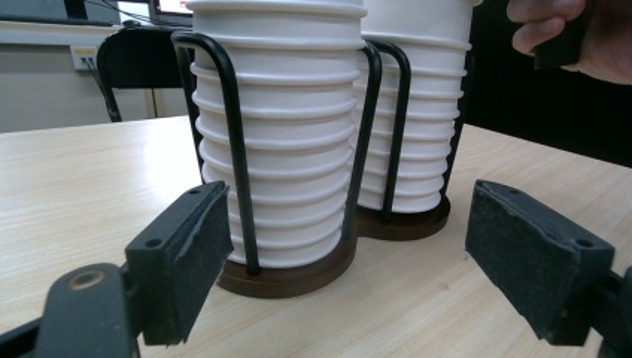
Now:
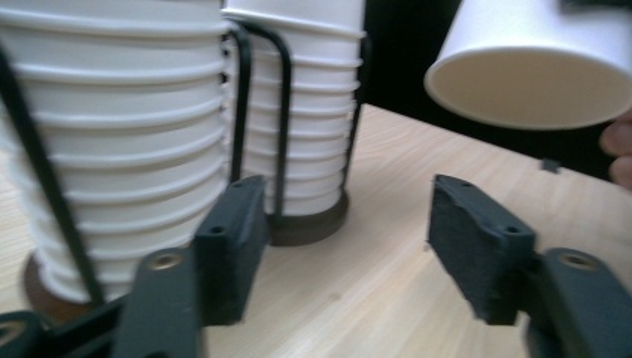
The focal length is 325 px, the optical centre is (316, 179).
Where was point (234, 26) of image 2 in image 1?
[368, 44]
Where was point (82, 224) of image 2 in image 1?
[250, 196]
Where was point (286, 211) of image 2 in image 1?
[395, 207]
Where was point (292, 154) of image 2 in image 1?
[404, 154]
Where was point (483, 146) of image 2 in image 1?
[593, 162]
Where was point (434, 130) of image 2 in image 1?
[532, 146]
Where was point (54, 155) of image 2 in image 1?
[243, 140]
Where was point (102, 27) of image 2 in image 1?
[291, 44]
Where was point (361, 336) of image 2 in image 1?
[474, 321]
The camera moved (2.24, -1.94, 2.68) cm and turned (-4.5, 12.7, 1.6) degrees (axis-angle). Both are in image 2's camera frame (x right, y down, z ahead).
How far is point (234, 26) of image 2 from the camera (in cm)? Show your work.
Same point in image 1: (368, 44)
Lens distortion: small
Corrected for the turn = (368, 44) rotated by (4.5, -12.7, -1.6) degrees = (292, 14)
Shift in x = 292 - 234 = 58 px
Pixels from centre = 292 - 316 = -24 px
Depth = (focal length × move right - pixels from centre × move ahead) / shift = (325 × 2.24 - (-24) × 2.68) / 58 = (728 - (-64.32)) / 58 = 792.32 / 58 = 13.7 cm
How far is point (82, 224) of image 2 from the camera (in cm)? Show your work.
Same point in image 1: (250, 196)
Lens distortion: small
Corrected for the turn = (250, 196) rotated by (4.5, -12.7, -1.6) degrees = (170, 174)
Shift in x = 170 - 82 = 88 px
Pixels from centre = 170 - 316 = -146 px
Depth = (focal length × move right - pixels from centre × move ahead) / shift = (325 × 2.24 - (-146) × 2.68) / 88 = (728 - (-391.28)) / 88 = 1119.28 / 88 = 12.7 cm
